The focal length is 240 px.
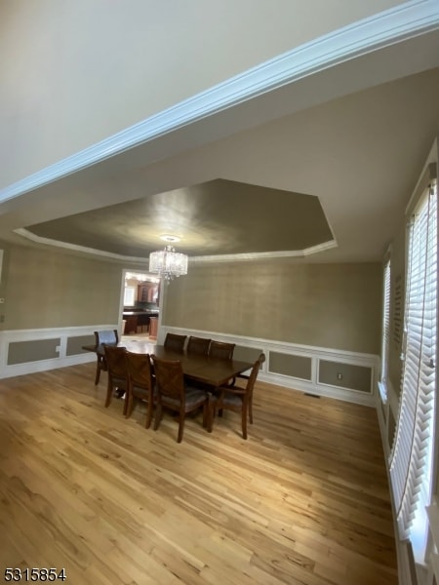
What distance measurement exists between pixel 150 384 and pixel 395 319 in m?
2.59

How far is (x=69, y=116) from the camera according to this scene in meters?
1.45

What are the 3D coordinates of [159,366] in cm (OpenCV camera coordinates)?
(-64, 78, 257)

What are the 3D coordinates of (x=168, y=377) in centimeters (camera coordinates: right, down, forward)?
(-54, 91, 256)

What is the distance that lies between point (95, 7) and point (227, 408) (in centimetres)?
340

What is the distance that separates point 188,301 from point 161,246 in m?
1.80

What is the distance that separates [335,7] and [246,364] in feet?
10.4

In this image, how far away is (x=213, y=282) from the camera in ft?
17.7

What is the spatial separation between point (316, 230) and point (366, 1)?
234cm

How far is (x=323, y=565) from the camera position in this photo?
144 centimetres

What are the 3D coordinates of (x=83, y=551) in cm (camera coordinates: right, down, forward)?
(-80, 153, 143)

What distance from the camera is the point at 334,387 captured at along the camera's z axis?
4.04 m

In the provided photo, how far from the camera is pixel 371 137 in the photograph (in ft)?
3.55

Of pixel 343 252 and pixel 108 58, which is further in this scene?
pixel 343 252

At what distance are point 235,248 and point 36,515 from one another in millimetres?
3638

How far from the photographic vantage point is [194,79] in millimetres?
937

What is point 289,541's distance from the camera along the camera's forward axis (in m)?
1.57

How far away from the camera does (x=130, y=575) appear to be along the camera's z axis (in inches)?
51.9

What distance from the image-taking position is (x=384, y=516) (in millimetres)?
1803

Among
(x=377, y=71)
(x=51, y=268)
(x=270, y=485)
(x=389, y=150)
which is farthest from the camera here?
(x=51, y=268)

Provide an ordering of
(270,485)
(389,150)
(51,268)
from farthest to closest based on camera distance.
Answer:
(51,268) > (270,485) > (389,150)

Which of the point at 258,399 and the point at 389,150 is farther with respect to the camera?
the point at 258,399

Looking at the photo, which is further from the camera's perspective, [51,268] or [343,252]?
[51,268]
